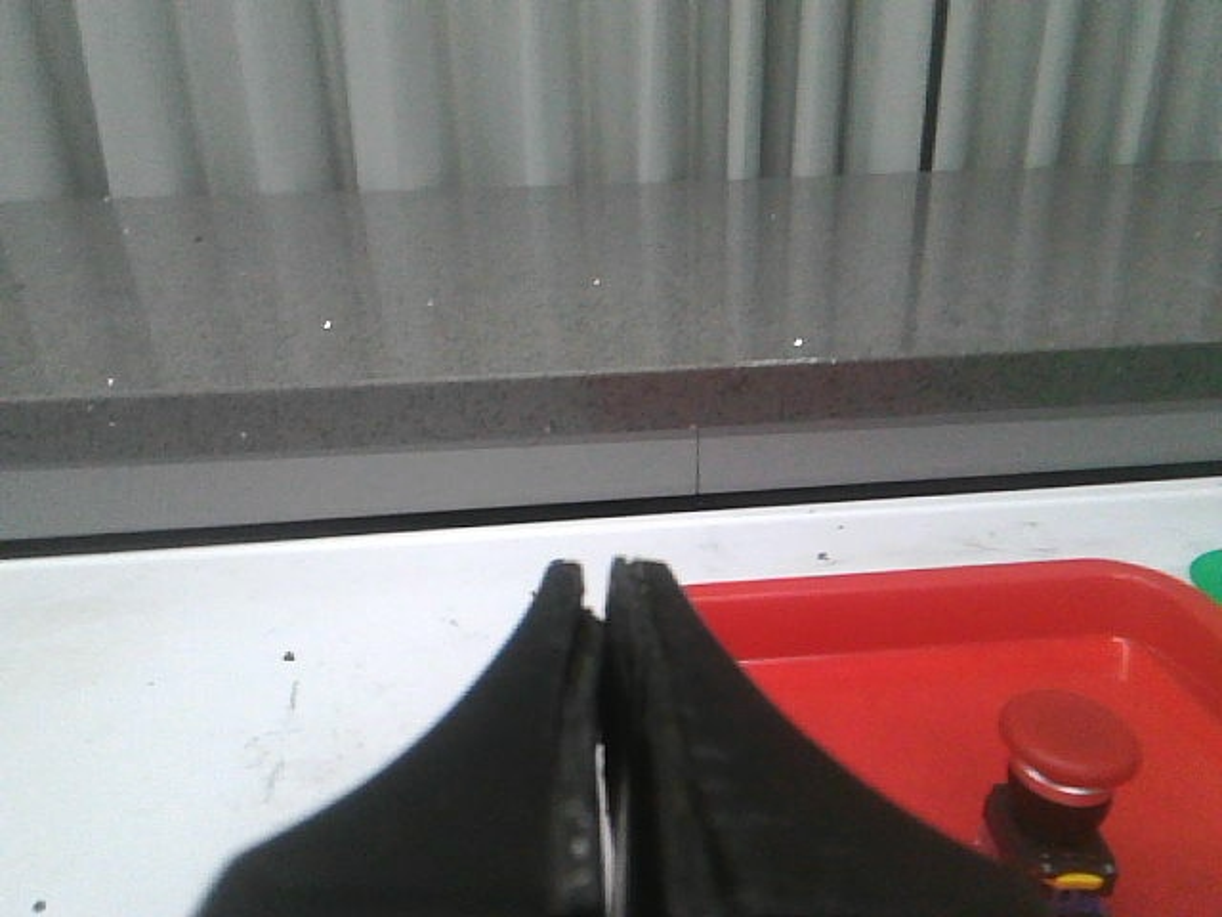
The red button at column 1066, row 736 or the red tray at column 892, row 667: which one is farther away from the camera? red tray
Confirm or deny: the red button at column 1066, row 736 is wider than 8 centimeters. No.
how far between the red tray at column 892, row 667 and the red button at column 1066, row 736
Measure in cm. 14.9
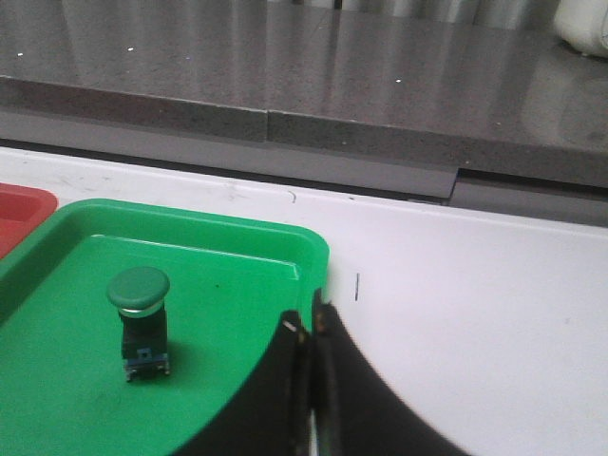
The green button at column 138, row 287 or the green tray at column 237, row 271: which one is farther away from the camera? green tray
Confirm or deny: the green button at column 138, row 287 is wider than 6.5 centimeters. No.
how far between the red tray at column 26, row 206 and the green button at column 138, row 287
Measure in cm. 23.5
